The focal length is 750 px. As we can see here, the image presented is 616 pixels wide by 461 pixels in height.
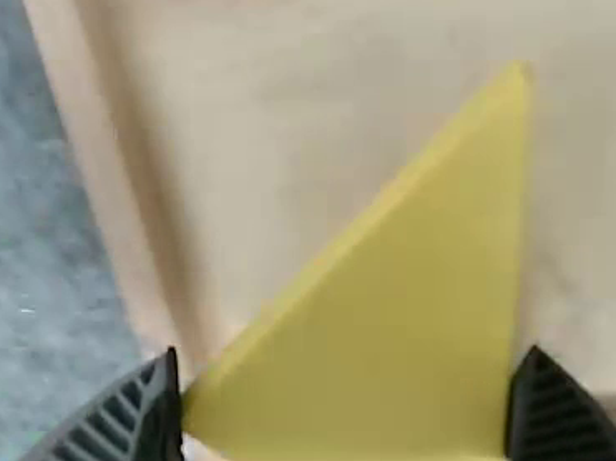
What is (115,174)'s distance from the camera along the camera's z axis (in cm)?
13.9

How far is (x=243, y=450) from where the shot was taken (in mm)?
114

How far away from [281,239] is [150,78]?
38 millimetres

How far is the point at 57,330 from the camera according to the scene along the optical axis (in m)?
0.168

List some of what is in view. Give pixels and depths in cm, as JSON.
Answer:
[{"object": "square wooden tray", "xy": [291, 24], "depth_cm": 12.7}, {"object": "yellow triangle", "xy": [391, 354], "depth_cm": 11.1}]

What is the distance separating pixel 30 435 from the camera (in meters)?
0.181

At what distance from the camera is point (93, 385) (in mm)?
169

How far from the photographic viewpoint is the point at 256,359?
0.364 ft

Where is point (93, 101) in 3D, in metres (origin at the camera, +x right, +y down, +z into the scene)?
(-0.039, -0.023, 0.137)

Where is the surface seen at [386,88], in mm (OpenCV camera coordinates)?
(13, -23, 126)

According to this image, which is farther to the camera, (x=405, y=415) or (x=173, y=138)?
(x=173, y=138)

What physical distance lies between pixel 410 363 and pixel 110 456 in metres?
0.045

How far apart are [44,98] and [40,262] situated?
0.120 feet

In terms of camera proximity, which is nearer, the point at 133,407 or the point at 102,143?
the point at 133,407

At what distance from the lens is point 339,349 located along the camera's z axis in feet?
0.363

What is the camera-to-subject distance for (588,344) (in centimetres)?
12.6

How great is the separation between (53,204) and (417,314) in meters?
0.086
